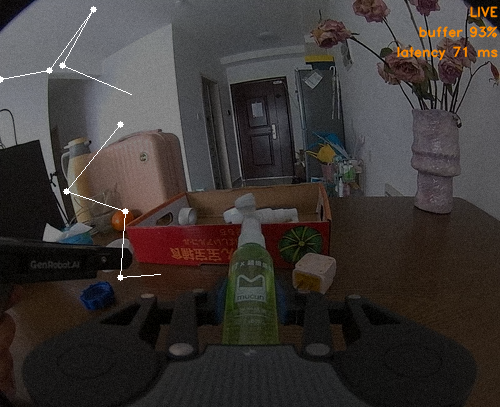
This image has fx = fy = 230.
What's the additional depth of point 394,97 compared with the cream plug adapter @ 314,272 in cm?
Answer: 70.8 centimeters
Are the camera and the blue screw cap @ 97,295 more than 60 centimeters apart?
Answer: nope
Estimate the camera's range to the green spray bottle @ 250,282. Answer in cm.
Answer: 12.7 centimeters
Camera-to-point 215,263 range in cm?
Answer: 34.3 centimeters
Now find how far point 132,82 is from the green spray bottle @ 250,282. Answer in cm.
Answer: 350.8 centimeters
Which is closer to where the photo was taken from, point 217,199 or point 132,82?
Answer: point 217,199
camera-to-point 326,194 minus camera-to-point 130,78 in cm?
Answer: -206.4 centimeters
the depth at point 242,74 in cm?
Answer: 409.2 centimeters
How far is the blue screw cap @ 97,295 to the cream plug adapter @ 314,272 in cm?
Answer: 30.1 centimeters
